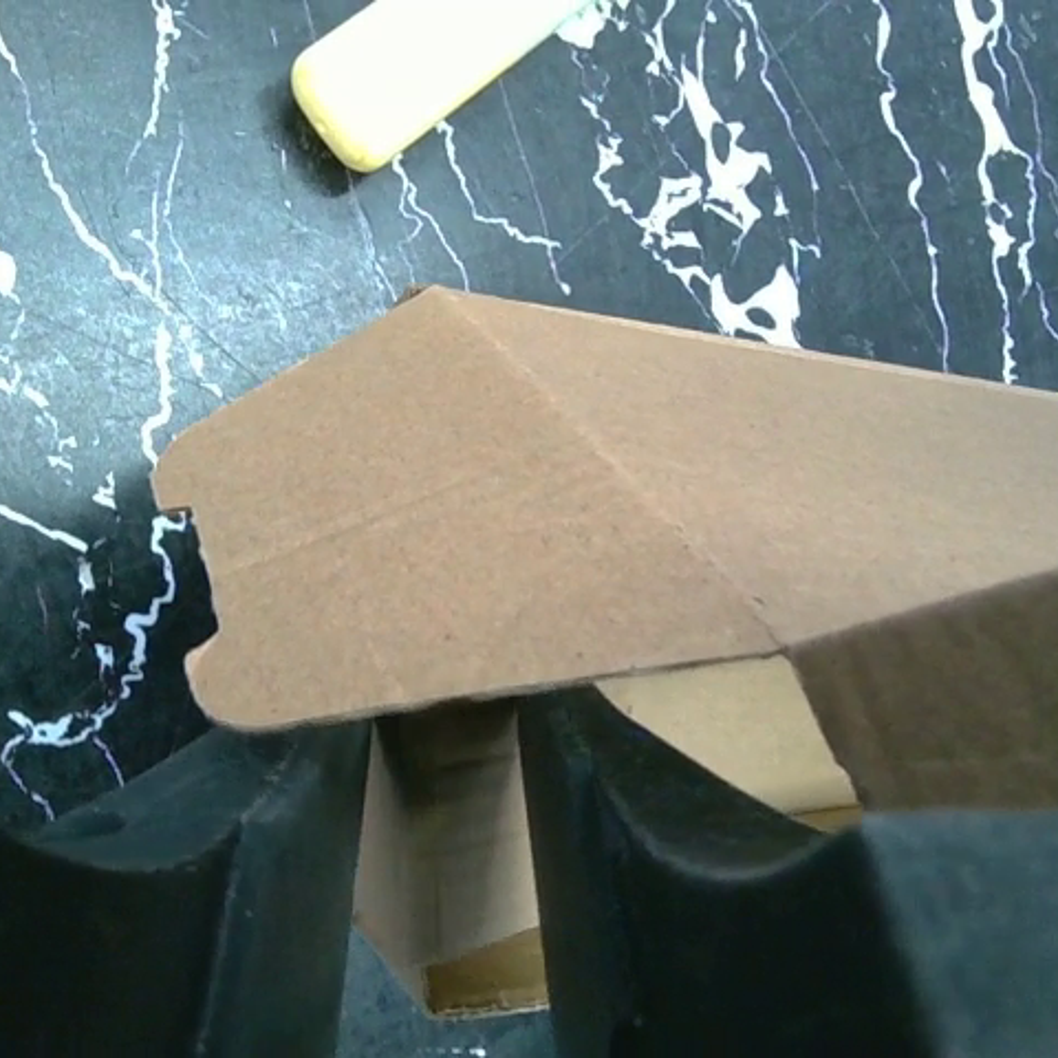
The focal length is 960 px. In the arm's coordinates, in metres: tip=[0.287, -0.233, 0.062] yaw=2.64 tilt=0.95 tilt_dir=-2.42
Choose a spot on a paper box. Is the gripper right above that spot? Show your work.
Paper box: at (534, 497)
Going straight down, the gripper lands at: (441, 651)
Error right in the image ~ -0.005 m, ignoring height (the point only appears right of the landing spot because of the viewpoint)
Error up in the image ~ 0.022 m
Image right, in the arm's axes = (cos(yaw), sin(yaw)) = (cos(2.64), sin(2.64)) = (-0.877, 0.481)
Image up, in the arm's axes = (-sin(yaw), cos(yaw)) = (-0.481, -0.877)
Move = error right * image right + error up * image up = -0.005 * (-0.877, 0.481) + 0.022 * (-0.481, -0.877) = (-0.006, -0.022) m
Target = tip + move = (0.287, -0.233) + (-0.006, -0.022) = (0.281, -0.255) m
Length of the move = sqrt((-0.006)**2 + (-0.022)**2) = 0.023 m
Lined up (within 0.02 m)? 0.023 >= 0.02, so no
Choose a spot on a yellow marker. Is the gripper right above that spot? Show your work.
Yellow marker: at (393, 71)
Going straight down, the gripper lands at: (441, 651)
Error right in the image ~ 0.002 m
Error up in the image ~ 0.103 m
Image right, in the arm's axes = (cos(yaw), sin(yaw)) = (cos(2.64), sin(2.64)) = (-0.877, 0.481)
Image up, in the arm's axes = (-sin(yaw), cos(yaw)) = (-0.481, -0.877)
Move = error right * image right + error up * image up = 0.002 * (-0.877, 0.481) + 0.103 * (-0.481, -0.877) = (-0.051, -0.089) m
Target = tip + move = (0.287, -0.233) + (-0.051, -0.089) = (0.236, -0.322) m
Length of the move = sqrt((-0.051)**2 + (-0.089)**2) = 0.103 m
Lined up (within 0.02 m)? 0.103 >= 0.02, so no
